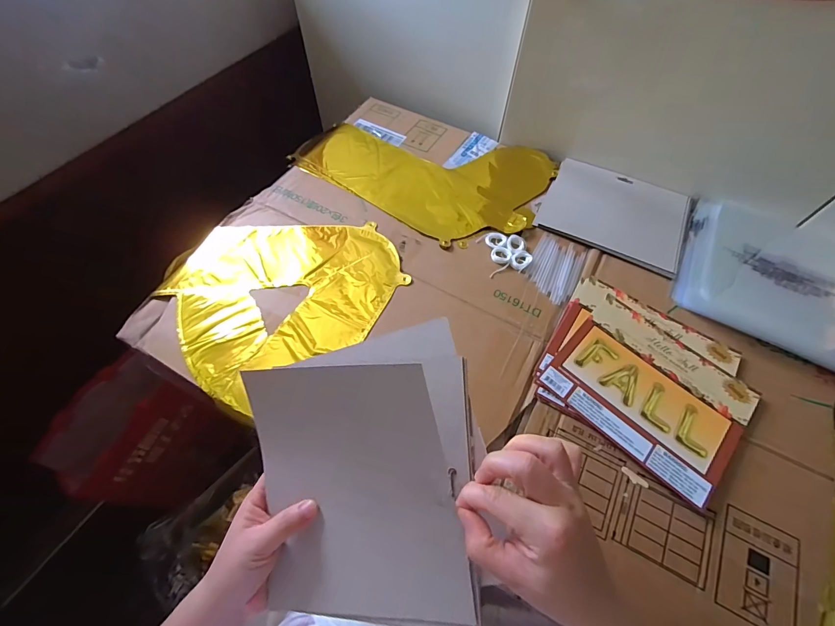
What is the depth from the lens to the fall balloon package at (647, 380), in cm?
42.8
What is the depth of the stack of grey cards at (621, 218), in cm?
56.4
